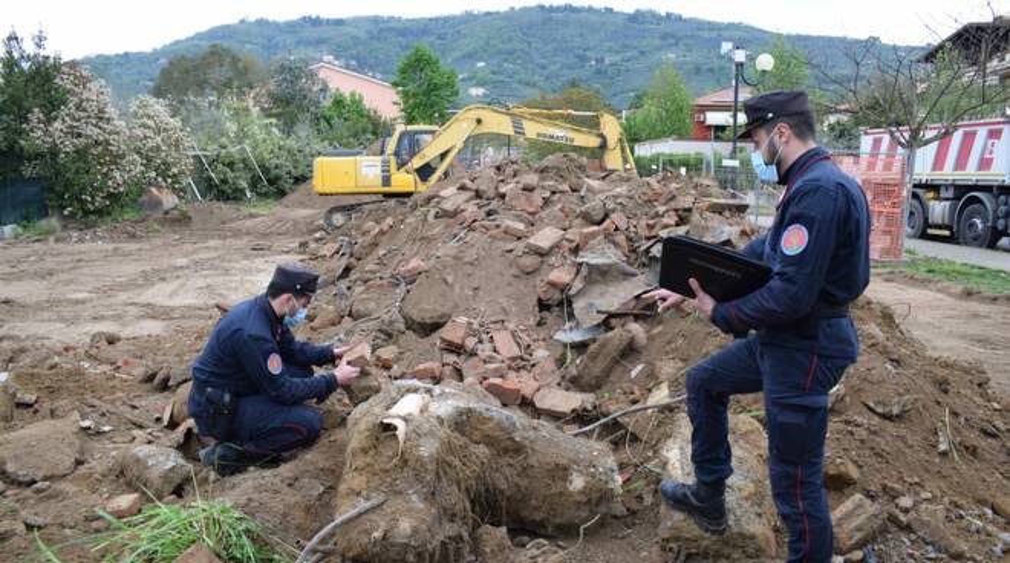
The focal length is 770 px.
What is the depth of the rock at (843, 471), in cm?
389.6
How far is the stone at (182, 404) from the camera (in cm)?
532.8
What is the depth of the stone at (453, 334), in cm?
627.3
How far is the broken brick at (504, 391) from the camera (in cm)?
521.5
